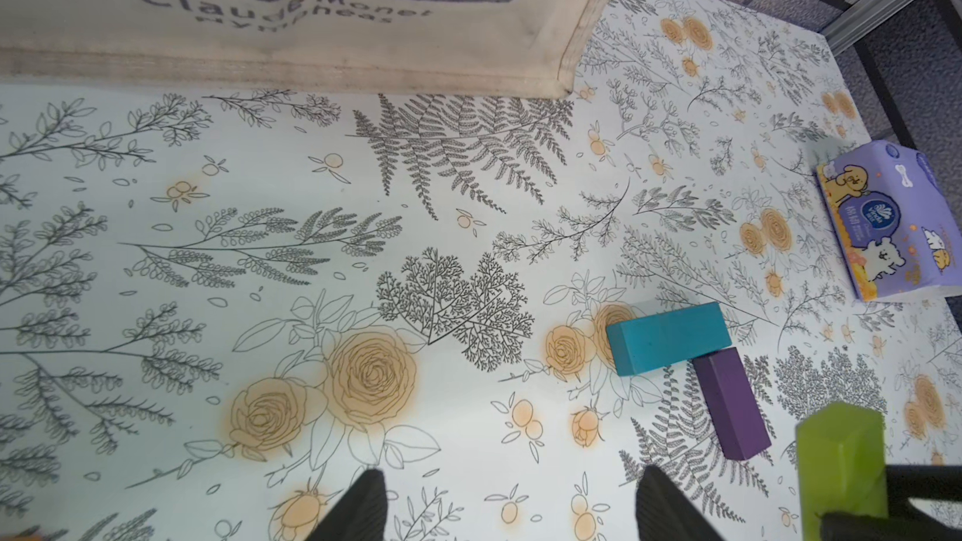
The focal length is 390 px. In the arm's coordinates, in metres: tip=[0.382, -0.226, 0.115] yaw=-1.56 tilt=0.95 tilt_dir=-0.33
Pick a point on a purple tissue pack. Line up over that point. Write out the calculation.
Purple tissue pack: at (903, 244)
Spot straight below the gripper: (414, 467)
Offset right in the image ≈ 0.403 m
Offset up in the image ≈ 0.157 m
Image right, in the arm's axes = (cos(yaw), sin(yaw)) = (cos(-1.56), sin(-1.56)) = (0.011, -1.000)
Image up, in the arm's axes = (-sin(yaw), cos(yaw)) = (1.000, 0.011)
Move = offset right × image right + offset up × image up = 0.403 × (0.011, -1.000) + 0.157 × (1.000, 0.011) = (0.161, -0.401) m
Goal = tip + move = (0.382, -0.226) + (0.161, -0.401) = (0.543, -0.627) m
Distance to move = √(0.161² + (-0.401)²) = 0.432 m
Lined up already (within 0.02 m)? 0.432 ≥ 0.02, so no
